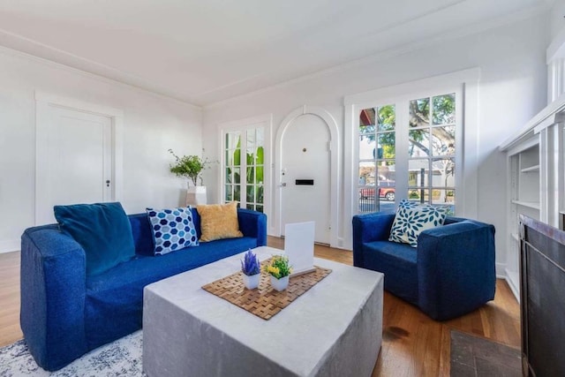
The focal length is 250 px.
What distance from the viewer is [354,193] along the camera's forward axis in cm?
339

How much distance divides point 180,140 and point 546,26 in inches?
208

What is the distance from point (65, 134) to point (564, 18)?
5.69 m

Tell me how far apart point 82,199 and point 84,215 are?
280cm

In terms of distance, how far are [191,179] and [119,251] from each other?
3631 millimetres

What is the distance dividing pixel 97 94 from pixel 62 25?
1.43 m

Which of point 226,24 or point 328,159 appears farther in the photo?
point 328,159

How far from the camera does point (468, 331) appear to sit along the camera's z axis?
1608mm

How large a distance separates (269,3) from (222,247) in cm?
223

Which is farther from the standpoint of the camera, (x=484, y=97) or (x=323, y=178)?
(x=323, y=178)

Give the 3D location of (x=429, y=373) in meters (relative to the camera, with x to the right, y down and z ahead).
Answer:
(0.74, 0.94, 1.26)

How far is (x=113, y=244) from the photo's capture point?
5.48ft

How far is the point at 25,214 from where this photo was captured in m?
3.28

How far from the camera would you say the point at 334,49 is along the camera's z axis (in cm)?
304

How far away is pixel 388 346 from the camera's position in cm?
147

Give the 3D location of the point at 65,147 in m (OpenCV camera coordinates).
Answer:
(-3.17, -0.59, 3.64)

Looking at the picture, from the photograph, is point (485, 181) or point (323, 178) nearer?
point (485, 181)

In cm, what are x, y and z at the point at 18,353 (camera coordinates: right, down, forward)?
(-142, 89, 134)

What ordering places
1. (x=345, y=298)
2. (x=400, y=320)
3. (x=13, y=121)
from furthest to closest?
(x=13, y=121) > (x=400, y=320) > (x=345, y=298)

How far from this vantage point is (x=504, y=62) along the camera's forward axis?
96.3 inches

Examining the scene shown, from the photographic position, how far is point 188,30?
269 centimetres

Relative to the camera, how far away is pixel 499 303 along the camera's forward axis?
6.44 feet

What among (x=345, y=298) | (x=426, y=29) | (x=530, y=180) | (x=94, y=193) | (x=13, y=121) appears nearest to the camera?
(x=345, y=298)
